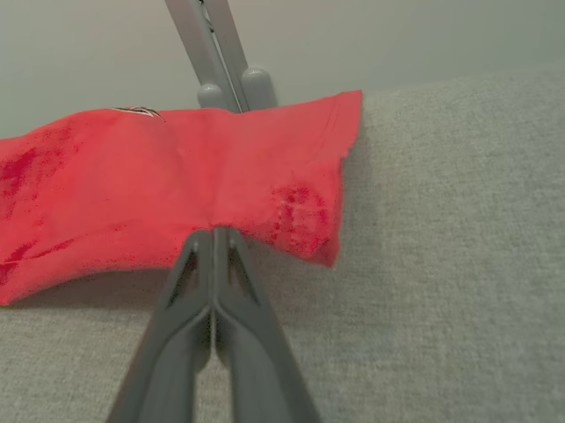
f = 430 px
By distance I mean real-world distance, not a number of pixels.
The distance from the spot at 16,21 to the spot at 496,321 is 25.9 inches.
The additional distance from the camera to the spot at 10,58, beyond the spot at 496,321, is 17.1 inches.
The depth of the spot at 365,354 is 5.7 inches.
